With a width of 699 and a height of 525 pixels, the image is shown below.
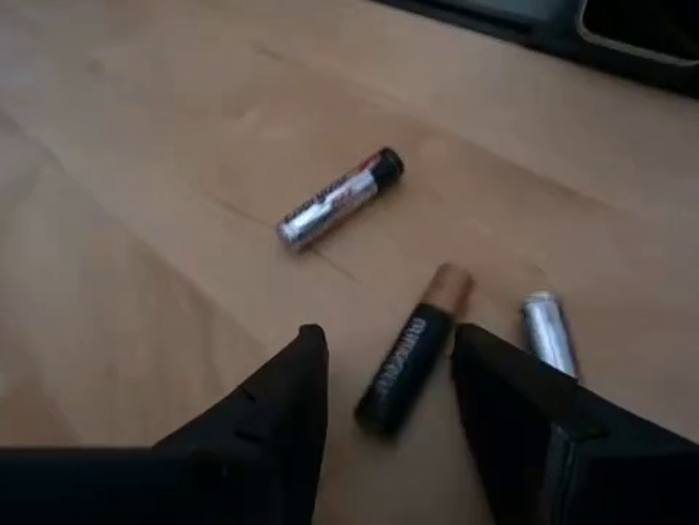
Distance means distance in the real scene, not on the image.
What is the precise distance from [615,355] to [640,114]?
3.49 inches

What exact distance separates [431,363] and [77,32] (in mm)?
258

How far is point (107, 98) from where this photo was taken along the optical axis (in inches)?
8.03

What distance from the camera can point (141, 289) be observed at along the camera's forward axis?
138mm

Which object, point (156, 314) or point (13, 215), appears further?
point (13, 215)

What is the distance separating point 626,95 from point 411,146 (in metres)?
0.075

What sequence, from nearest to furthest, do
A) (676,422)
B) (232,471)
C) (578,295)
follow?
(232,471)
(676,422)
(578,295)

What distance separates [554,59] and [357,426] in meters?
0.152

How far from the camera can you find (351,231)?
141mm

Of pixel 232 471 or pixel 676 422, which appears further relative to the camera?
pixel 676 422

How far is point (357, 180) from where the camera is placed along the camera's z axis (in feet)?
0.465

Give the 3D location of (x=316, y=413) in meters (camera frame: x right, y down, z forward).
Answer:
(-0.006, 0.027, 0.085)

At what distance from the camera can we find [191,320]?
0.425ft

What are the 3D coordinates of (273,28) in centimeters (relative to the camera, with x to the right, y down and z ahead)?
(-3.6, -10.9, 22.0)

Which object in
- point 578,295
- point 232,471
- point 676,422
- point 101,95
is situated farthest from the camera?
point 101,95

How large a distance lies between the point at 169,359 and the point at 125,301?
26 mm

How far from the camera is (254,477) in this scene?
2.01 inches

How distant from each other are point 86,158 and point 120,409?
10.9 centimetres

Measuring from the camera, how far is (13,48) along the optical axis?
245 millimetres

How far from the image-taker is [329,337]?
0.397 ft

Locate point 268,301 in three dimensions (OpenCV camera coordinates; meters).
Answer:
(-0.022, 0.011, 0.130)

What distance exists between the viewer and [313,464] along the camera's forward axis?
8.4 cm
